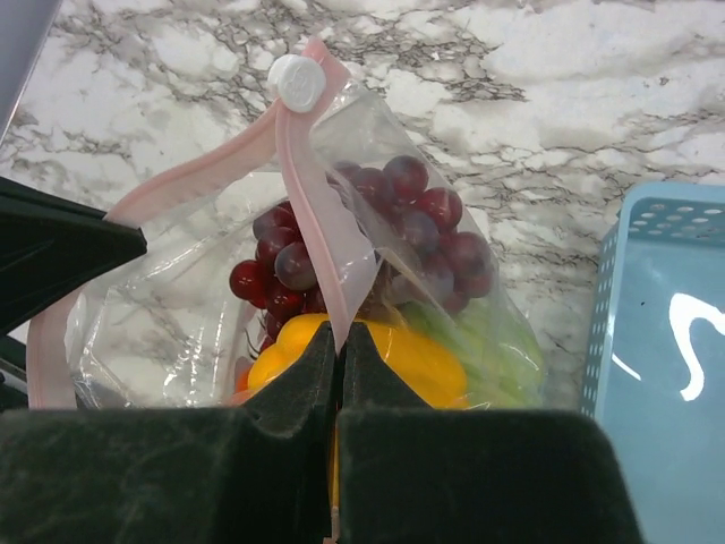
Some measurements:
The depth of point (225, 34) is 45.8 cm.
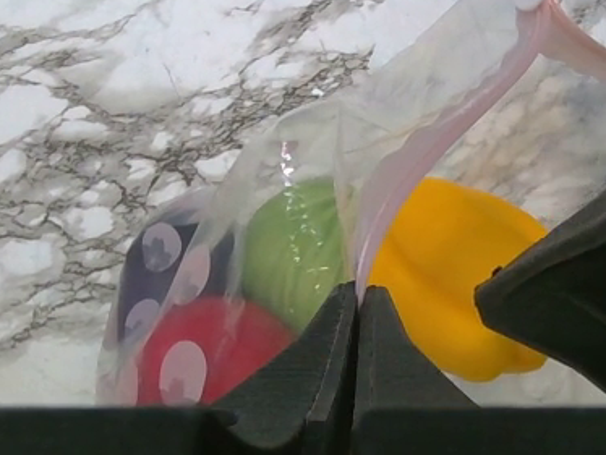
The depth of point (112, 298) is 41.1 cm.
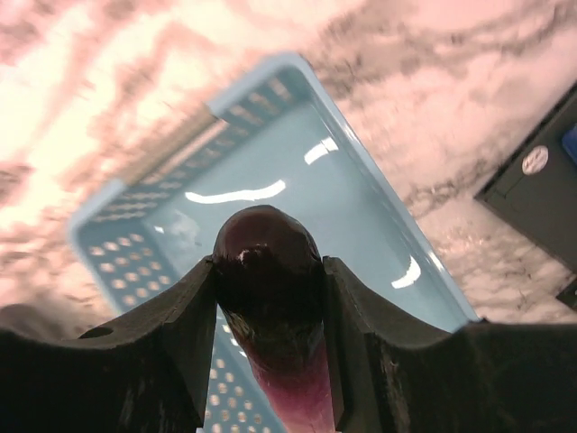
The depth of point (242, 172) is 30.8 cm.
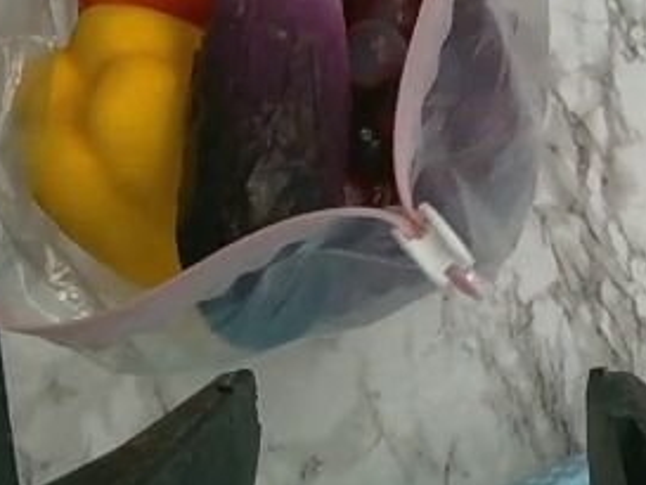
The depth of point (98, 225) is 26.7 cm.
